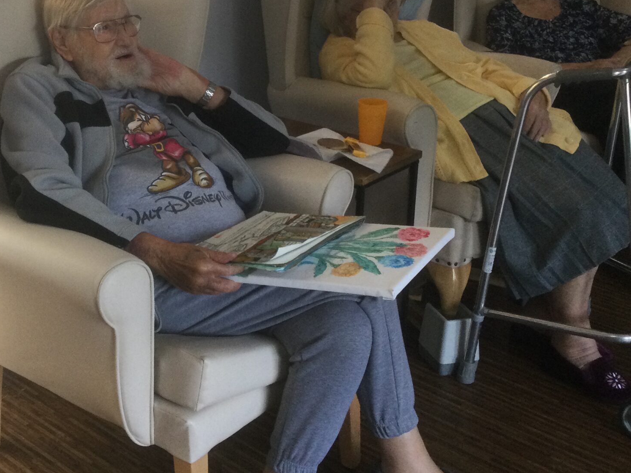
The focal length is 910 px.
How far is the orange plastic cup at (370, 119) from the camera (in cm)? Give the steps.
Edges: (374, 97), (370, 145)
Actual size ≈ 11.3 cm
Apparent size = √((374 - 370)² + (145 - 97)²) = 48 px
Distance = focal length × actual size / apparent size = 910 × 11.3 / 48 = 214.2 cm
